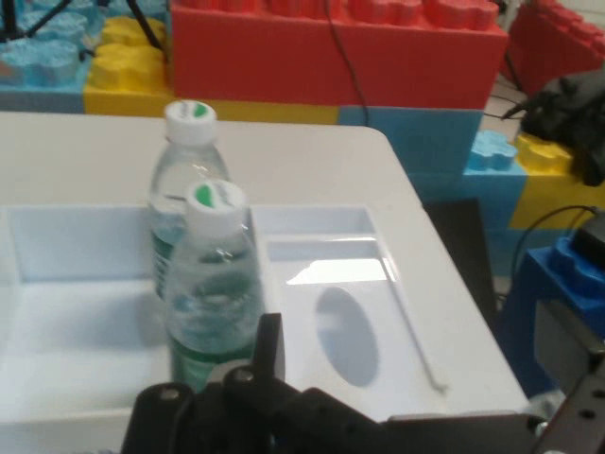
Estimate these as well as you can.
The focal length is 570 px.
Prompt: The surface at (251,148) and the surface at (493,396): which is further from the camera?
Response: the surface at (251,148)

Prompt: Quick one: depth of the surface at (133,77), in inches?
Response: ~40.0 inches

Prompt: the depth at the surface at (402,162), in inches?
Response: ~46.6 inches

